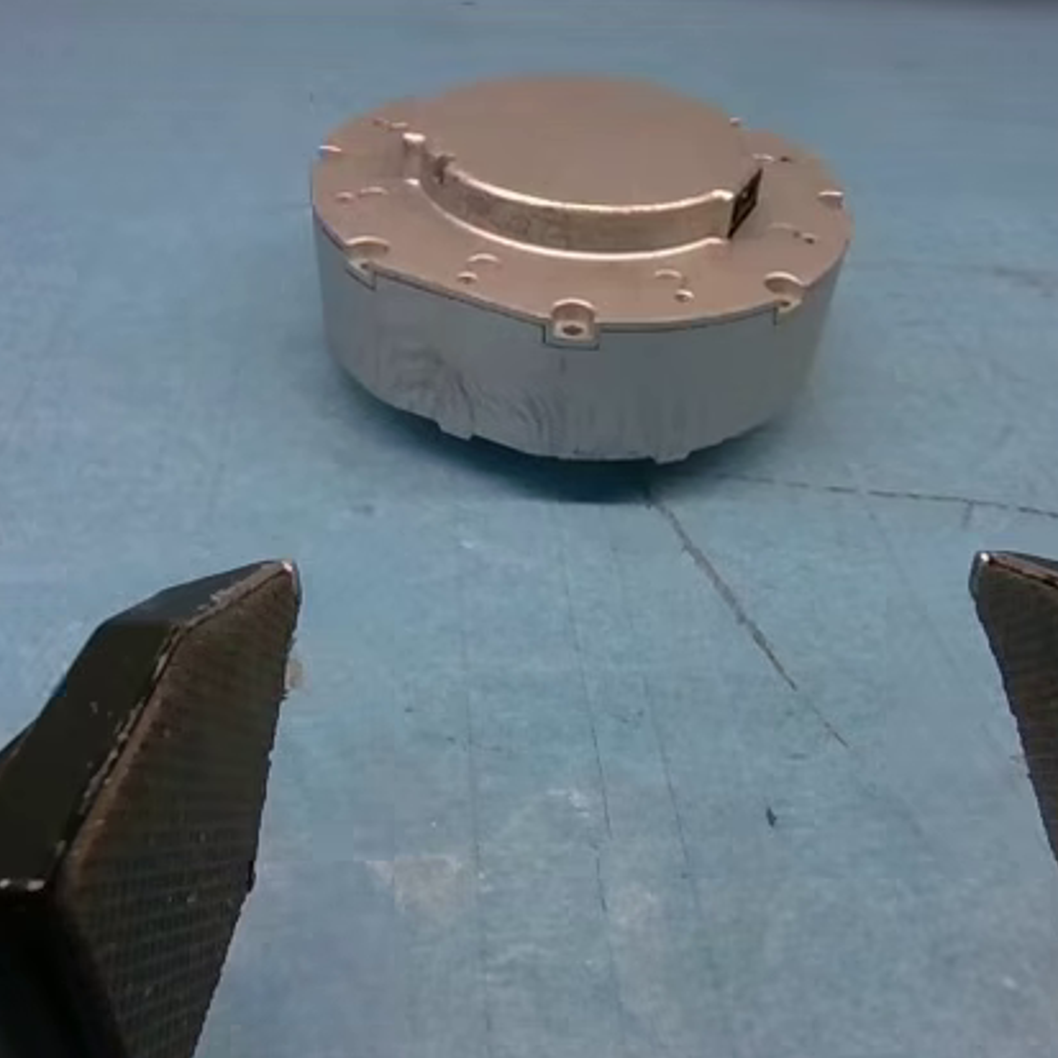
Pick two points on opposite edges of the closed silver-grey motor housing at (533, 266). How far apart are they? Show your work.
Actual size ≈ 10.9 cm
Edges: (318, 260), (836, 276)
Size in pixels = √((836 - 318)² + (276 - 260)²) = 518 px
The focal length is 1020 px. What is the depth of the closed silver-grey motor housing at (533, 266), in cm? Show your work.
Distance from the camera = focal length × actual size / size in pixels = 1020 × 10.9 / 518 = 21.5 cm
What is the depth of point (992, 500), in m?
0.23
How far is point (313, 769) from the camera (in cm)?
17.5
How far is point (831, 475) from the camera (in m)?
0.23
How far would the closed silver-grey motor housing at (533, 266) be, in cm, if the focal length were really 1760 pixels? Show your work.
Distance from the camera = focal length × actual size / size in pixels = 1760 × 10.9 / 518 = 37.0 cm
